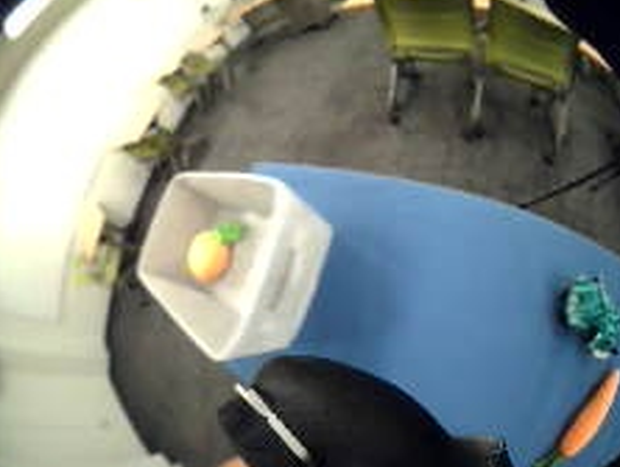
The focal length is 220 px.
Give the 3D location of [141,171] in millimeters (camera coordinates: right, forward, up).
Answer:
(-2134, 2193, 802)

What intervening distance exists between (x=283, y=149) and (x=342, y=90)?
68.5cm

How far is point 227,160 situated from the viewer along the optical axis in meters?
1.797

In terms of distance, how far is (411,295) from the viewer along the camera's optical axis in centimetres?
32.0

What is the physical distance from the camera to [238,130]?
1.894 metres

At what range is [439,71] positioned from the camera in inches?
49.18

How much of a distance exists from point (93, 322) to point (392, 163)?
357.3cm

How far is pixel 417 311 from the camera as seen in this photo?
0.310 m

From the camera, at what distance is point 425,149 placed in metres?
1.140

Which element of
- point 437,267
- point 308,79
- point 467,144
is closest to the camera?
point 437,267

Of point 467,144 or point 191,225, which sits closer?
point 191,225

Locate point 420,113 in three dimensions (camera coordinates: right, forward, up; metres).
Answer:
(0.729, 1.217, 0.763)

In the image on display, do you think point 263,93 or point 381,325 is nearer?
point 381,325

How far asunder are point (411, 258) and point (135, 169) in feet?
10.058

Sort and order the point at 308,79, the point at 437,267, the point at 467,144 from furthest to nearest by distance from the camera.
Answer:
the point at 308,79 → the point at 467,144 → the point at 437,267

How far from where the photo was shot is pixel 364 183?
1.324ft

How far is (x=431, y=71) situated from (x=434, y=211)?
167.2 cm

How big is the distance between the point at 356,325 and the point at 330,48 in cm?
252.9

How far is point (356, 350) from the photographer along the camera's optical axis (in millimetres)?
326

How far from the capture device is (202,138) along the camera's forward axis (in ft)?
6.996

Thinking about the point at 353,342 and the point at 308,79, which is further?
the point at 308,79

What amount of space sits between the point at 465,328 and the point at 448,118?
135.9 centimetres

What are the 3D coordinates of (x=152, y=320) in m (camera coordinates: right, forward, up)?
(-1.453, 1.612, -0.833)
